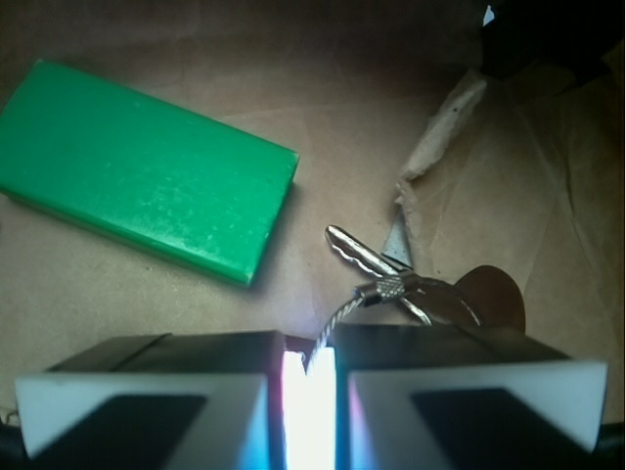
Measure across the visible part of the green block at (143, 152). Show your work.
Actual span ≈ 2.9 cm
Endpoints: (112, 237), (163, 101)
Span in the image = √((163 - 112)² + (237 - 101)²) = 145 px
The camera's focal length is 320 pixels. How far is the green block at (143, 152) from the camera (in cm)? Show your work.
Distance from the camera = focal length · actual span / span in the image = 320 · 2.9 / 145 = 6.4 cm
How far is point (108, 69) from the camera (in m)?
0.08
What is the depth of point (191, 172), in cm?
6.2
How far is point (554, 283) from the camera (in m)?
0.08
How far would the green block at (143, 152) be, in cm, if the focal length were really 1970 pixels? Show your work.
Distance from the camera = focal length · actual span / span in the image = 1970 · 2.9 / 145 = 39.4 cm
